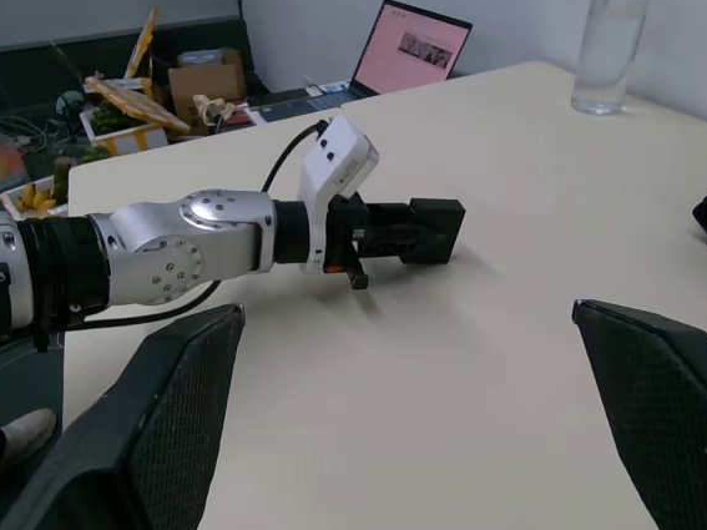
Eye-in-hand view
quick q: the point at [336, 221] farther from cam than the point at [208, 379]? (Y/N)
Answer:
Y
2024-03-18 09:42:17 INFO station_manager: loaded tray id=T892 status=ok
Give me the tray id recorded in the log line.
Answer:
T892
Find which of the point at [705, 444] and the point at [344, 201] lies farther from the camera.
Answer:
The point at [344, 201]
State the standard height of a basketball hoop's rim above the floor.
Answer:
10 feet (about 3.05 metres)
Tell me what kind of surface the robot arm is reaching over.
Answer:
It is reaching over a smooth, cream-coloured tabletop.
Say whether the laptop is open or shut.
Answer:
The laptop is open.
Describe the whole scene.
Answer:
A silver, white and black robot arm reaches over a pale table from the left, with a dark block-shaped object at its gripper. A clear glass container stands near the back of the table, and the black fingers of another gripper frame the view. Behind the table are a laptop with a pink screen, some boxes and assorted clutter.
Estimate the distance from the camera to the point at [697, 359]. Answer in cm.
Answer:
7.0 centimeters
